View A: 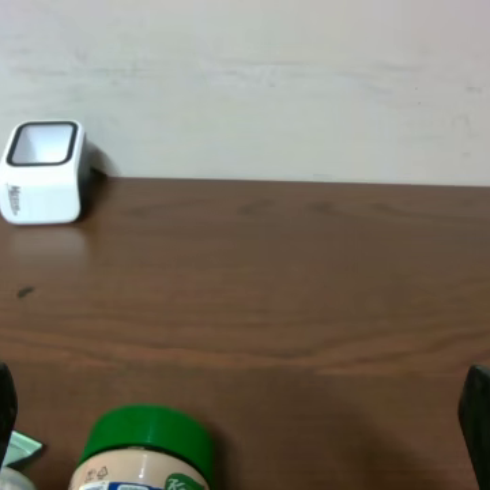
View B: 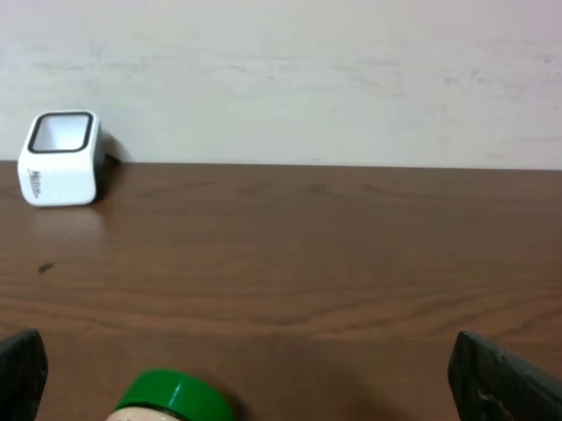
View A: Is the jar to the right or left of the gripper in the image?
left
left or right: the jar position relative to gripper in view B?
left
